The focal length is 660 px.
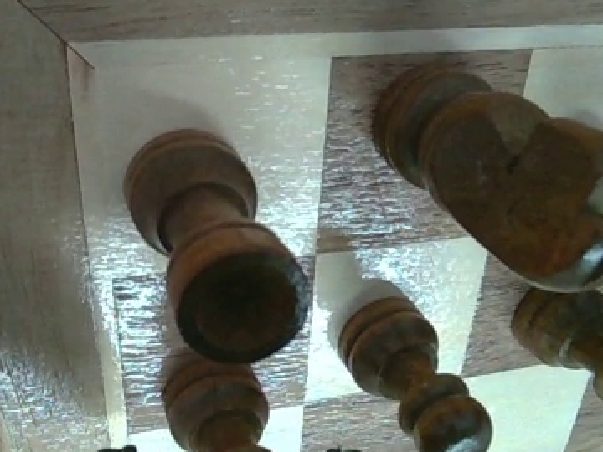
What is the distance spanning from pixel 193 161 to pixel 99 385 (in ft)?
0.136

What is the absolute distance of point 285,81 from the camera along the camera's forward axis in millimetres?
86

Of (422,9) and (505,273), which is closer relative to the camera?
(422,9)

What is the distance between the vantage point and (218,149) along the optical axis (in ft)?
0.268

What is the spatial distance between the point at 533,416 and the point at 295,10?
96 millimetres

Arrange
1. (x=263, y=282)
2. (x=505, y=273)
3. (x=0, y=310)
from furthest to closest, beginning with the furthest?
(x=505, y=273)
(x=0, y=310)
(x=263, y=282)

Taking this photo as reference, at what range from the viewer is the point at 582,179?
0.214 feet

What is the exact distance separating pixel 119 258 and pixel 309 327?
33 millimetres

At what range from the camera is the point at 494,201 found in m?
0.073

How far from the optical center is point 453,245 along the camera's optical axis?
0.108 meters

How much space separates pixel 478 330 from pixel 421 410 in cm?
3.1

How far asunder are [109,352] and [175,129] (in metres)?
0.036

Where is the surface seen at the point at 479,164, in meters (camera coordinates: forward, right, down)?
(0.075, 0.019, -0.007)

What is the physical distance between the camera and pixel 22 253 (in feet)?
0.275

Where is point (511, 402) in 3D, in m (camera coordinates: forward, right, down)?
(0.131, 0.041, 0.035)

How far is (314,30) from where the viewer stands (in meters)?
0.085

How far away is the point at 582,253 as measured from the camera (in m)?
0.065

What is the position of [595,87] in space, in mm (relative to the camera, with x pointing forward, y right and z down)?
(104, 44, -21)

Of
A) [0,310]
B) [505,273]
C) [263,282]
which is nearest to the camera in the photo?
[263,282]

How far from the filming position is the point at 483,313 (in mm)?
118

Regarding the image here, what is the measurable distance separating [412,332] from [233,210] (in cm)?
4.4

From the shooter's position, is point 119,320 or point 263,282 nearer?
point 263,282
